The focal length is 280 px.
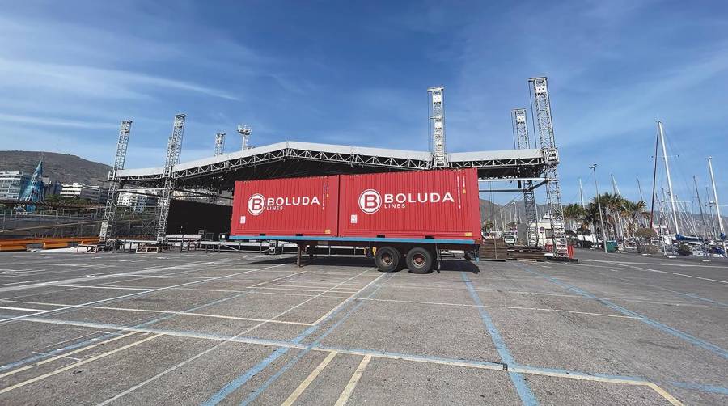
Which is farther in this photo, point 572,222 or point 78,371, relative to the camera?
point 572,222

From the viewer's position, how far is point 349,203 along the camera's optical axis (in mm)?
13578

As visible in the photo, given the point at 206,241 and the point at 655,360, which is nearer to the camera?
the point at 655,360

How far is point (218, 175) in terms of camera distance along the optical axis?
3703cm

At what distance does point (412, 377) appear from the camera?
3400 millimetres

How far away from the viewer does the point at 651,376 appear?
3496mm

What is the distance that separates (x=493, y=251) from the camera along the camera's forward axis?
20.0 metres

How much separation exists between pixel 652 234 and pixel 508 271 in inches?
1724

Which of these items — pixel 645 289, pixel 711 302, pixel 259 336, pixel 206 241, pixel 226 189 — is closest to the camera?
pixel 259 336

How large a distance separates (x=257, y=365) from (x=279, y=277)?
7.56m

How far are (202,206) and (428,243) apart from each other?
1600 inches

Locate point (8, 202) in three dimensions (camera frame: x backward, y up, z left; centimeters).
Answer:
(-4778, 7, 6077)

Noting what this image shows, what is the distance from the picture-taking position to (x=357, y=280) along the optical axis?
10.5 meters

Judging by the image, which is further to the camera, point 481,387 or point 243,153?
point 243,153

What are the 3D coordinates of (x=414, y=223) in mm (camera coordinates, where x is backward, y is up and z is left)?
(-12438, -918, -2250)

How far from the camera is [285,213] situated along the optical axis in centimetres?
1466

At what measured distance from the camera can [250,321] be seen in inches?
218

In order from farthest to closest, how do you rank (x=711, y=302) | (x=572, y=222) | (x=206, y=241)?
1. (x=572, y=222)
2. (x=206, y=241)
3. (x=711, y=302)

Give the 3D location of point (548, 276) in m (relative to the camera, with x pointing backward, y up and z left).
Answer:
(-12.29, -3.22, -8.13)

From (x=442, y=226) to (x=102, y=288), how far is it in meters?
12.2

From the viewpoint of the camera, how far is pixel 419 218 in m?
12.4

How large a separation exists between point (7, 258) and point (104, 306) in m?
21.7

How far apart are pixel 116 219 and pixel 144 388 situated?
48.3m
